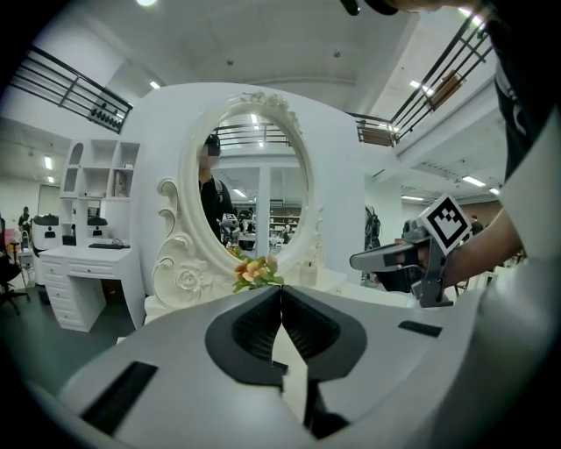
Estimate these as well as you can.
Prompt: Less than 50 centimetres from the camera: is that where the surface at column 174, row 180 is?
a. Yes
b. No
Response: a

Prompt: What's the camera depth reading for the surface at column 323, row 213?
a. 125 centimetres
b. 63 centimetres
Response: b

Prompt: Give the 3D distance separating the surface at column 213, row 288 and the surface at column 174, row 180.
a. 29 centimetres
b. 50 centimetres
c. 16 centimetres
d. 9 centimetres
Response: a

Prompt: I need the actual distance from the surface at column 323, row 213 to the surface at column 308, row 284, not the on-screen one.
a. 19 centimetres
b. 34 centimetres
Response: b

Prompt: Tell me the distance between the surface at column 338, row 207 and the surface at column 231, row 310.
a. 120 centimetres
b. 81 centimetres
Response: b

